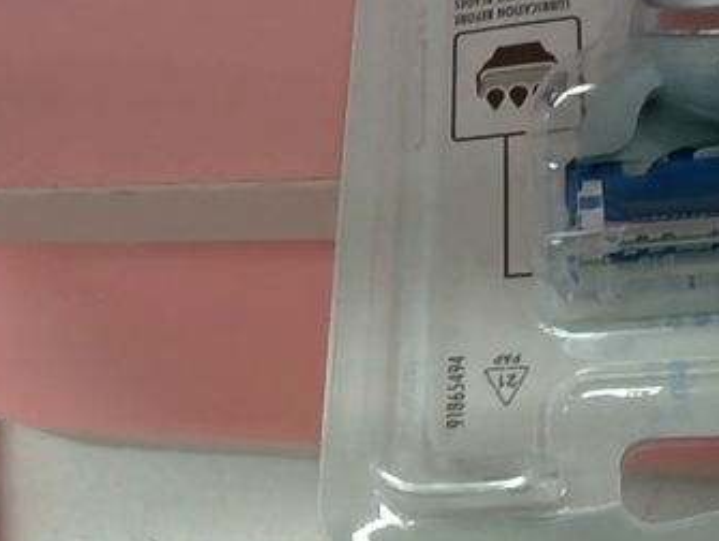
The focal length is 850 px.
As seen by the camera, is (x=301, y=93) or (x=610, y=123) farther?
(x=301, y=93)

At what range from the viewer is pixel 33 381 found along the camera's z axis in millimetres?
319

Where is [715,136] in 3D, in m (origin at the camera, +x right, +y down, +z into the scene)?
(0.037, -0.014, 0.086)

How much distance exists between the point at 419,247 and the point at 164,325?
227mm

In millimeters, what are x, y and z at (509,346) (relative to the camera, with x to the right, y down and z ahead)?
(16, 8, 87)

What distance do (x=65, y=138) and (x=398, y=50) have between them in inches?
1.90

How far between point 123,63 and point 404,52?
0.042 meters

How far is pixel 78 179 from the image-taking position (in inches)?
4.77

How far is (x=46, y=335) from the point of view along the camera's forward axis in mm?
325

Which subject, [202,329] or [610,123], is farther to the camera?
[202,329]

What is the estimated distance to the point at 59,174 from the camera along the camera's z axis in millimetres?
122

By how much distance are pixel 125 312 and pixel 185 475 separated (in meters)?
0.063

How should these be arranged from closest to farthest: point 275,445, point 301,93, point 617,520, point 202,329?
point 617,520 → point 301,93 → point 275,445 → point 202,329

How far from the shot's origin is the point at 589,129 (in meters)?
0.090

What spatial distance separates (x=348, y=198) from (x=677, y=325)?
4.2cm

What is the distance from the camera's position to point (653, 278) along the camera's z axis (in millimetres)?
83

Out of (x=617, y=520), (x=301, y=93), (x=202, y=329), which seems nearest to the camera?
(x=617, y=520)

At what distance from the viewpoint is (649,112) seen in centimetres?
8.9

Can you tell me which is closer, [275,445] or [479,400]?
[479,400]

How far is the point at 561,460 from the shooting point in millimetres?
81

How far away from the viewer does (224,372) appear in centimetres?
29.4

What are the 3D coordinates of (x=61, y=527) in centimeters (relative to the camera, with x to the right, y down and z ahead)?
(-10.9, 9.5, 32.1)
